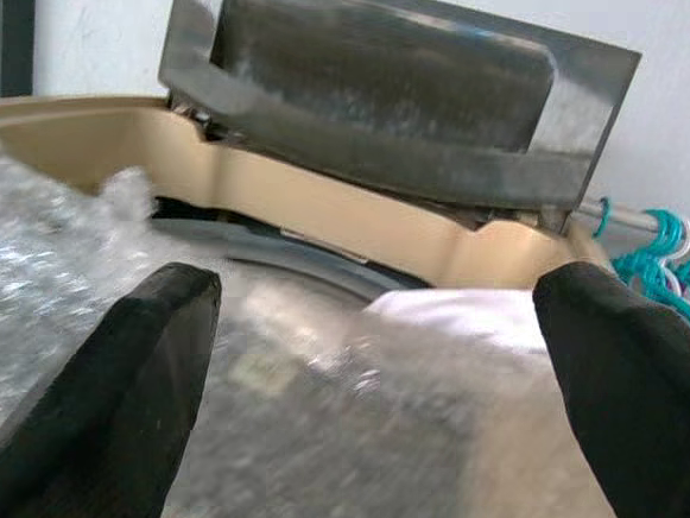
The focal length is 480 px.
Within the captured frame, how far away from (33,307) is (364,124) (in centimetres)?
36.6

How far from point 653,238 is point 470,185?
19.3cm

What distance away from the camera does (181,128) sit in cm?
48.6

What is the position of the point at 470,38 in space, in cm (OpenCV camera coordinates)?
(11.4, -19.9, 42.9)

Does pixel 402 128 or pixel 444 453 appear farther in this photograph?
pixel 402 128

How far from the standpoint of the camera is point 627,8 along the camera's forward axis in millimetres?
519

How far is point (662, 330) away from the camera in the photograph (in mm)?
69

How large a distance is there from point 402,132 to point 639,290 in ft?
0.910

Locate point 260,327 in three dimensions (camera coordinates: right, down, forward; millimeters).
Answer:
(-30, 24, 173)

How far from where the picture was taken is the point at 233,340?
16.8cm

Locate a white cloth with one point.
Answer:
(461, 316)

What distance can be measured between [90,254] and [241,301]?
0.190 feet

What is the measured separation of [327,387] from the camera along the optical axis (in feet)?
0.530

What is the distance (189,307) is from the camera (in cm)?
8.0

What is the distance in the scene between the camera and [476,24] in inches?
16.70

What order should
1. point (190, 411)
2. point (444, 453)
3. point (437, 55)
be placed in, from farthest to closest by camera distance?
point (437, 55) → point (444, 453) → point (190, 411)

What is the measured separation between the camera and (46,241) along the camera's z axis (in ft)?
0.578

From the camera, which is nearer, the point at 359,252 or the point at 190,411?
the point at 190,411
